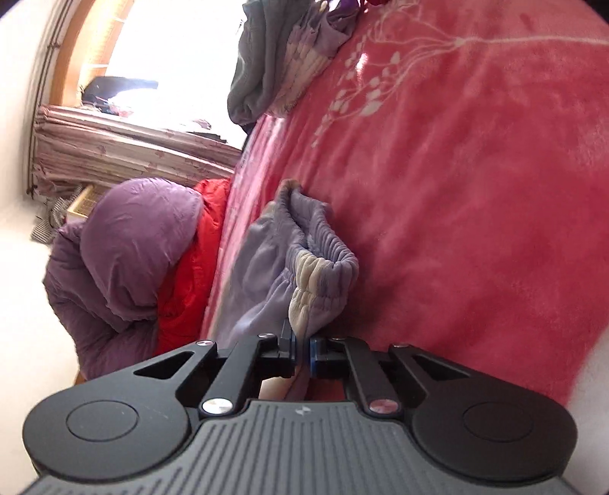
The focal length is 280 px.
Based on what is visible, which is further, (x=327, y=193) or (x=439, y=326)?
(x=327, y=193)

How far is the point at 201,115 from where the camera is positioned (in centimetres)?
289.4

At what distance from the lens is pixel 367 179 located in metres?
0.171

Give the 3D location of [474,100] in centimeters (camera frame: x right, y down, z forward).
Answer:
(8.2, -7.4, 10.0)

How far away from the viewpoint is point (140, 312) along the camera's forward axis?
74.2cm

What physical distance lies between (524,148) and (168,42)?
141.17 inches

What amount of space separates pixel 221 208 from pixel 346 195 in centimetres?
76.1

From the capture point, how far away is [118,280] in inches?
25.65

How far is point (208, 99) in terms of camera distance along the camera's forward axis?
2.816m

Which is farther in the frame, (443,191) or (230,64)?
(230,64)

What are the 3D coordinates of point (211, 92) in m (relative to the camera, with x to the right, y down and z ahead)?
(-1.043, -1.910, 2.778)

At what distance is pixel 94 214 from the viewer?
65.5cm

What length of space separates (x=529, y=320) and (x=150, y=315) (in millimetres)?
923

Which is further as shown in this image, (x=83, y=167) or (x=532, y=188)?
(x=83, y=167)

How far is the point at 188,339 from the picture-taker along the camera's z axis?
70.7cm

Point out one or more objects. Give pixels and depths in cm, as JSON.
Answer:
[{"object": "pink blanket", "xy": [476, 190], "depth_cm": 9.7}, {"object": "waistband", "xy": [324, 267], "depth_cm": 12.2}, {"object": "purple quilt", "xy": [126, 244], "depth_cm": 64.7}]

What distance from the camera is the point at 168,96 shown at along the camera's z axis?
2500 mm

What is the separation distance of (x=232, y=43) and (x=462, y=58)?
3392mm
